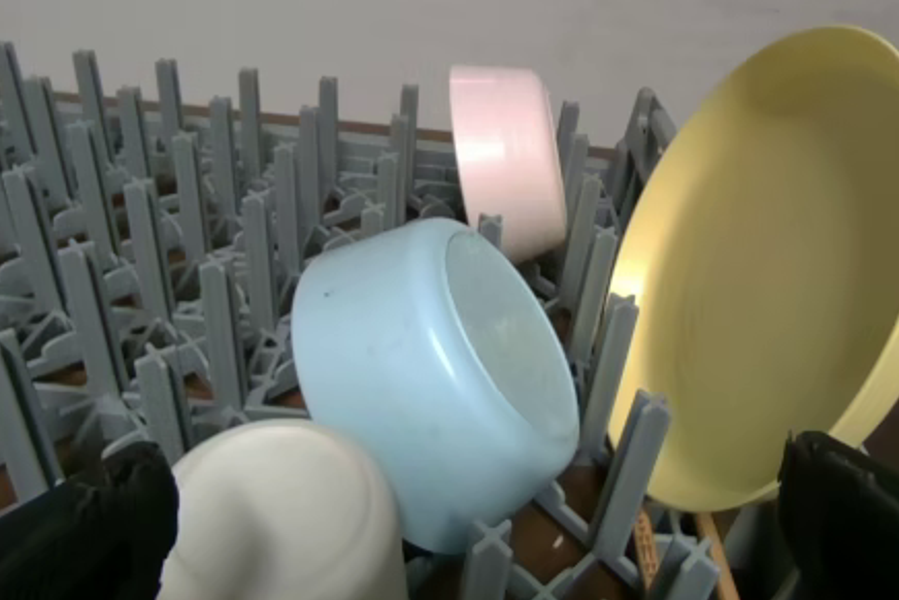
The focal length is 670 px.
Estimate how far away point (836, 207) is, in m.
0.233
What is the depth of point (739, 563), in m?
0.254
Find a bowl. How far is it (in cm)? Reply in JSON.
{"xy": [788, 254], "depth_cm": 25.4}
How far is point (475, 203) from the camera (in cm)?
32.1
